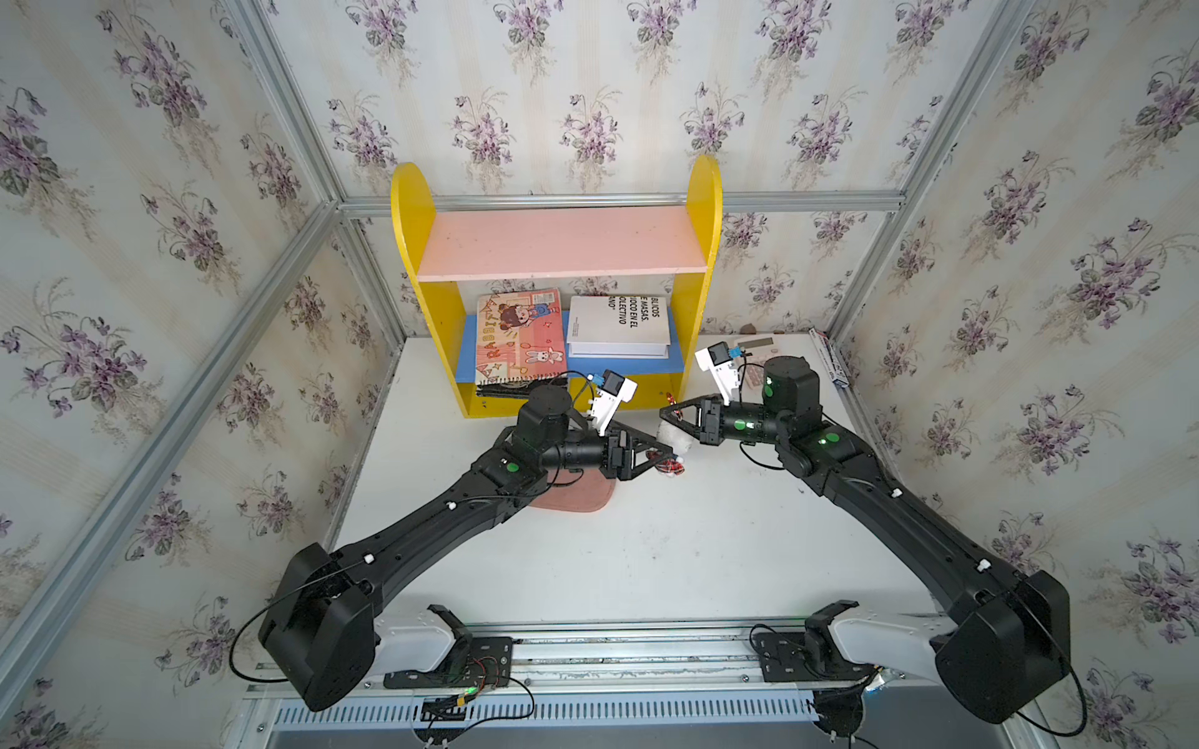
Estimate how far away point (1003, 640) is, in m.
0.385
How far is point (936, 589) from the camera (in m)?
0.496
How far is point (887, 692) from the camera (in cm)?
72.7
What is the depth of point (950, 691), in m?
0.451
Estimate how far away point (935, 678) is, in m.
0.479
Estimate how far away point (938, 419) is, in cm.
92.6
